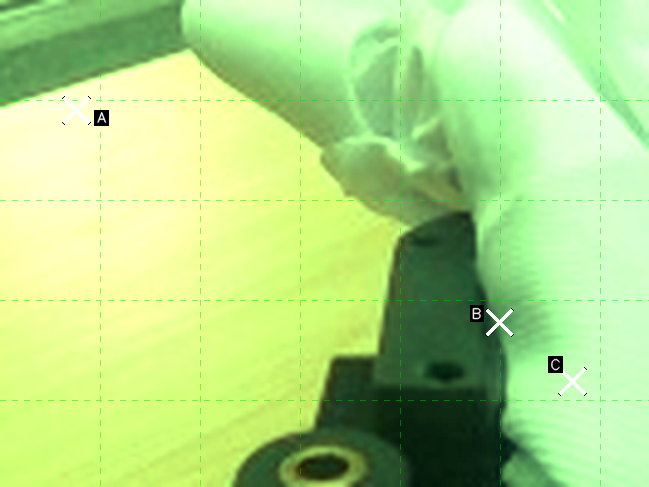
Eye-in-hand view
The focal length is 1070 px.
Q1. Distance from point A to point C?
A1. 42.1 cm

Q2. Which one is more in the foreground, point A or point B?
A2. point B

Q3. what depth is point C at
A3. 7.8 cm

